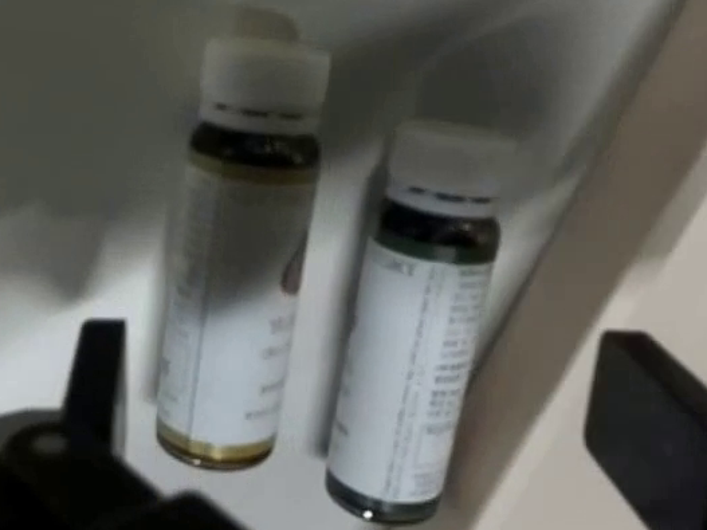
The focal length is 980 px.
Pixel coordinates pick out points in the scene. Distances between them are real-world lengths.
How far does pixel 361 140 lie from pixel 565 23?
0.149ft

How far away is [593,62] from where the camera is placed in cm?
20.4

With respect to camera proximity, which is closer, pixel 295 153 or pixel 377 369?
pixel 295 153

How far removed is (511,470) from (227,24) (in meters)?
0.100

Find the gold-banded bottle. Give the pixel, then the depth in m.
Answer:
(238, 286), 0.169 m

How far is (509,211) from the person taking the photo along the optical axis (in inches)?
8.22

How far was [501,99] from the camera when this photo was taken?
20.0cm

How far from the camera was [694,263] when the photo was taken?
0.730 ft

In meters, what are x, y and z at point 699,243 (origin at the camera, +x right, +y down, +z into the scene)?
(0.071, -0.005, 0.221)

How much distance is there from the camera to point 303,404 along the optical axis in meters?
0.206

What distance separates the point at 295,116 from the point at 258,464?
6.9cm

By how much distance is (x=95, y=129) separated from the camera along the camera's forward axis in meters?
0.173

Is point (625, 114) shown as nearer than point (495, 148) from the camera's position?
No

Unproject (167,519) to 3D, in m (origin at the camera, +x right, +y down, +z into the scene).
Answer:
(-0.018, 0.025, 0.094)

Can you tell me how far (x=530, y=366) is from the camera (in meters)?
0.201

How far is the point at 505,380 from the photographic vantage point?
207 mm

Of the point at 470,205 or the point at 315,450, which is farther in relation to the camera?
the point at 315,450

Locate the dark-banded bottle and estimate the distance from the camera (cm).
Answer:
(408, 360), 18.5 cm

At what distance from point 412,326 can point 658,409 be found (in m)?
0.047
